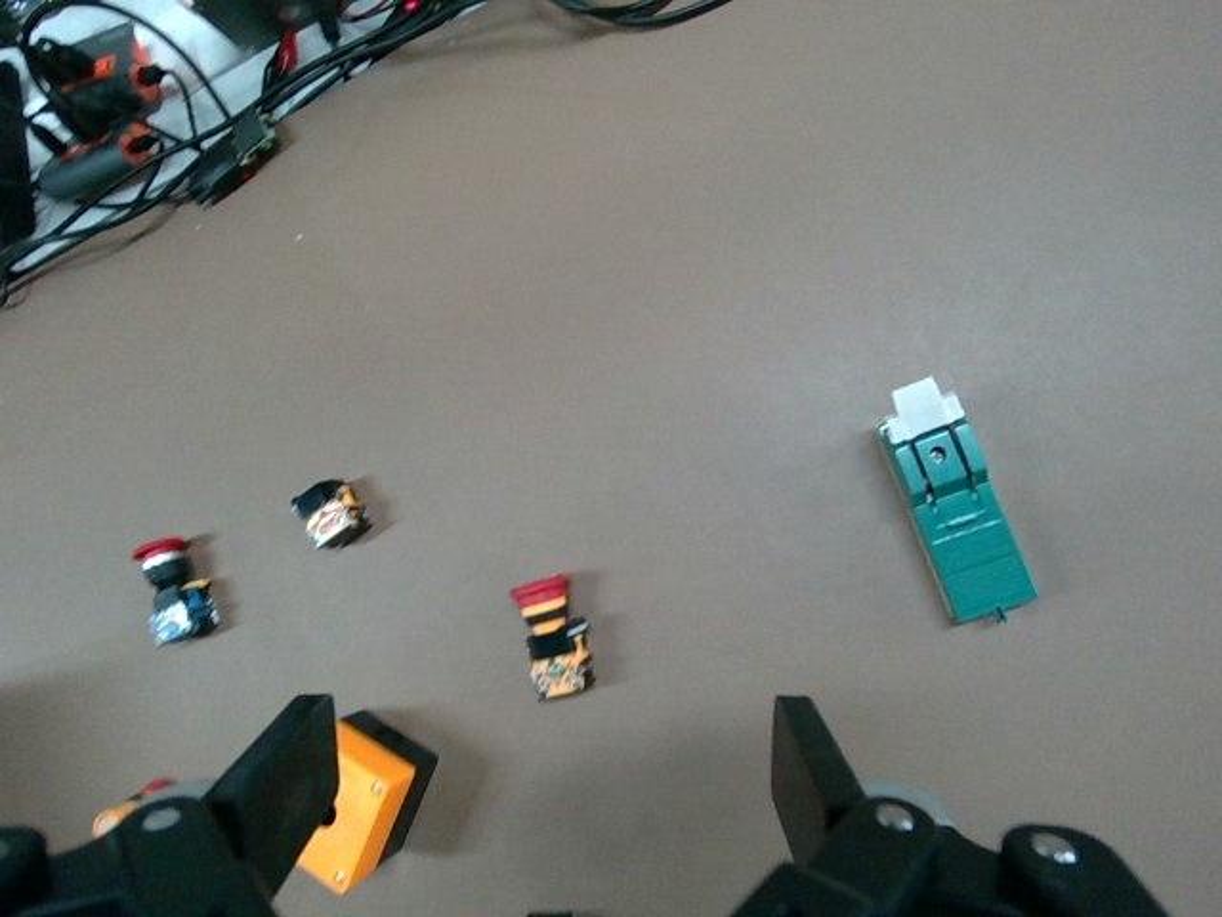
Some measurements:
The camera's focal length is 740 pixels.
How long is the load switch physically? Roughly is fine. 6 in
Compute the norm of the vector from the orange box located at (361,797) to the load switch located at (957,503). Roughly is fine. 16 in
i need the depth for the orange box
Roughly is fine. 18 in
